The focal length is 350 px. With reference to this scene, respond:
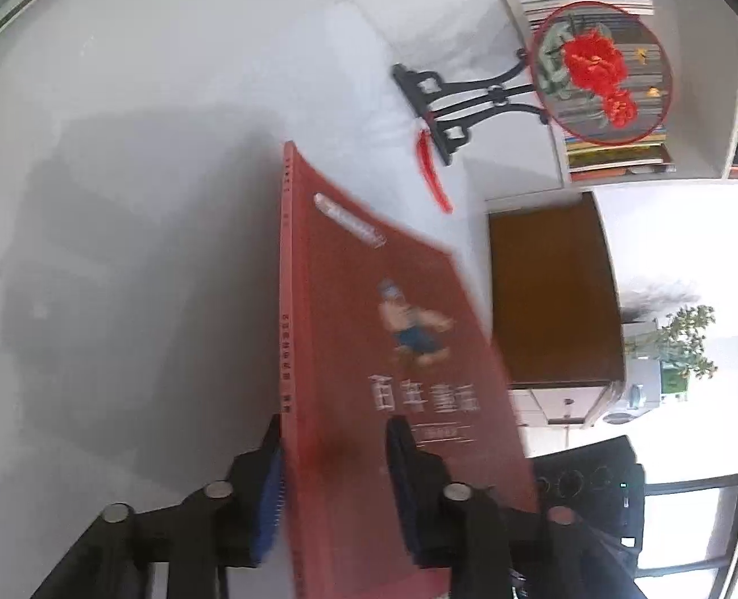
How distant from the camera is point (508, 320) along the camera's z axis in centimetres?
58.7

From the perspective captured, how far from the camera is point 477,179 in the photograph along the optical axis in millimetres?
627

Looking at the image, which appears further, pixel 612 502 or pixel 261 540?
pixel 612 502

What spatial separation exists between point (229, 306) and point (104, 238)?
0.203ft

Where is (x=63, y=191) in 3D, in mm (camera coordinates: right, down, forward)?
(-102, -41, 81)

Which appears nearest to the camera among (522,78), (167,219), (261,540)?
(261,540)

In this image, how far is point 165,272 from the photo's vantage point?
0.116 metres

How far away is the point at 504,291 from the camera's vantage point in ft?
2.008

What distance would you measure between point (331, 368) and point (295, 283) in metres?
0.035

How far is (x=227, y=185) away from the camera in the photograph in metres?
0.147

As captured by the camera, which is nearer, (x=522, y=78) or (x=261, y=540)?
(x=261, y=540)

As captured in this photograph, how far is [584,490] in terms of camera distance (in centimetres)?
19.0

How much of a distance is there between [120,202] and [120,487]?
0.337 feet

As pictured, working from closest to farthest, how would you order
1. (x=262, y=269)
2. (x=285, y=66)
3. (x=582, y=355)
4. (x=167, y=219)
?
(x=167, y=219), (x=262, y=269), (x=285, y=66), (x=582, y=355)

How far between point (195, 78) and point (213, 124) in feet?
0.097

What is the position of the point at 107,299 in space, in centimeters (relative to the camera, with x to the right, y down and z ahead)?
(-8.8, -0.2, 9.5)

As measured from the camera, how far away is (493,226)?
685 mm

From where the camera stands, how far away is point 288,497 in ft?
0.299

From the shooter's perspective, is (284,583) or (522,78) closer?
(284,583)

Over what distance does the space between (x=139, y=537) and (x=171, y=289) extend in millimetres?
90

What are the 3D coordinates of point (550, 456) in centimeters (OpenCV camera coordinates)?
(15.0, 12.1, 23.4)

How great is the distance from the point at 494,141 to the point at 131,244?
579mm

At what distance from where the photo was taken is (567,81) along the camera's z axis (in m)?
0.318
